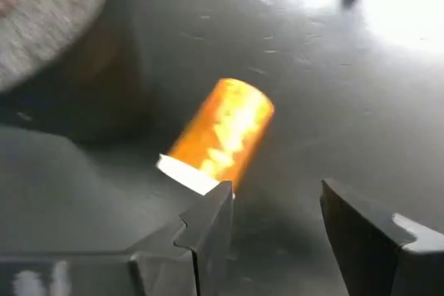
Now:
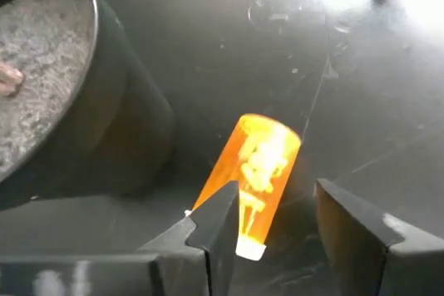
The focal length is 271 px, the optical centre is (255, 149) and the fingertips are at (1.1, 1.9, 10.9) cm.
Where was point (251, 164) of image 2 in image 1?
[224, 126]
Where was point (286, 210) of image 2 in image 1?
[248, 179]
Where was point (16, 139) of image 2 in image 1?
[5, 58]
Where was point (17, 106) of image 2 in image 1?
[4, 26]
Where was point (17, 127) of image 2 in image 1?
[7, 47]
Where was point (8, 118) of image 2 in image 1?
out of view
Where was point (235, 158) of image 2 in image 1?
[210, 119]
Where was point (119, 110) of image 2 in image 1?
[114, 56]
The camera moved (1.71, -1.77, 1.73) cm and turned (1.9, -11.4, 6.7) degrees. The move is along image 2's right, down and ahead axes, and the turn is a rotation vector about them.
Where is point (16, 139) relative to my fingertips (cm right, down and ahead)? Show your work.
In image 1: (5, 58)
Lens distortion: small
Without the rotation = (5, 58) rotated by (-1.9, 11.4, -6.7) degrees = (85, 102)
Disparity in x = 85 - 16 = 69 px
Pixels from centre = 85 - 255 = -170 px
Depth = (focal length × move right - pixels from centre × move ahead) / disparity = (271 × 1.71 - (-170) × 1.73) / 69 = (463.41 - (-294.1)) / 69 = 757.51 / 69 = 11.0 cm
Right of the camera ≈ -9.9 cm
Down from the camera ≈ -0.4 cm
From the fingertips = (right, down, depth) - fingertips = (-9.9, -0.4, 11.0) - (1.1, 1.9, 10.9) = (-11.0, -2.3, 0.1) cm
Between the fingers? no
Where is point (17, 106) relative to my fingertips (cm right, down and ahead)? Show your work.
In image 1: (4, 26)
Lens distortion: small
Without the rotation = (4, 26) rotated by (-1.9, 11.4, -6.7) degrees = (82, 76)
Disparity in x = 82 - 17 = 65 px
Pixels from centre = 82 - 255 = -173 px
Depth = (focal length × move right - pixels from centre × move ahead) / disparity = (271 × 1.71 - (-173) × 1.73) / 65 = (463.41 - (-299.29)) / 65 = 762.7 / 65 = 11.7 cm
Right of the camera ≈ -10.5 cm
Down from the camera ≈ -1.9 cm
From the fingertips = (right, down, depth) - fingertips = (-10.5, -1.9, 11.7) - (1.1, 1.9, 10.9) = (-11.6, -3.8, 0.8) cm
Between the fingers? no
